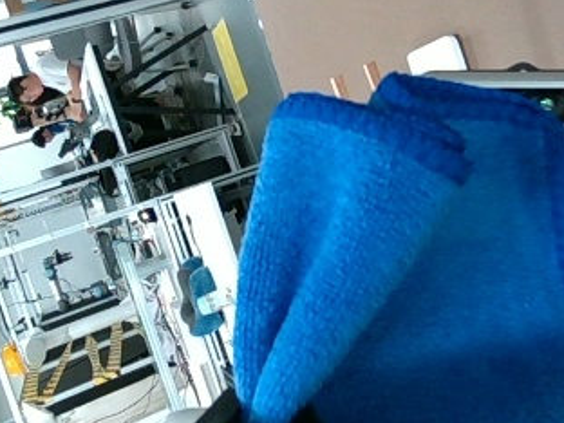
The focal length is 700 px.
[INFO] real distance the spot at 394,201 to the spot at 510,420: 0.061 metres
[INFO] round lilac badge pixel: Round lilac badge not visible
